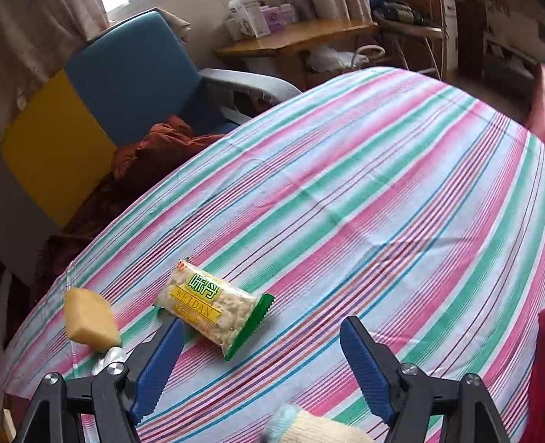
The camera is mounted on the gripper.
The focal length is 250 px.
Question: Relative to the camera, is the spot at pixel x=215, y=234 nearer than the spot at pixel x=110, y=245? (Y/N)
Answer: Y.

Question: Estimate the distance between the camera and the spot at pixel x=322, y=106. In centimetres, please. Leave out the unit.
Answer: 36.3

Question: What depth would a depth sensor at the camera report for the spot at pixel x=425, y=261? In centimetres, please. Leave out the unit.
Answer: 17.7

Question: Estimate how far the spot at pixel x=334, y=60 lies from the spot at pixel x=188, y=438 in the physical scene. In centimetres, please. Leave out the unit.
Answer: 101.9

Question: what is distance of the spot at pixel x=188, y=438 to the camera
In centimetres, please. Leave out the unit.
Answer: 13.4

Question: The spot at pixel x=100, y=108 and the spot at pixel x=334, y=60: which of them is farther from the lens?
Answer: spot at pixel x=334, y=60

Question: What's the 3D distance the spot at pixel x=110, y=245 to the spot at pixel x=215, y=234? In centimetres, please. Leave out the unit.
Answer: 18.7

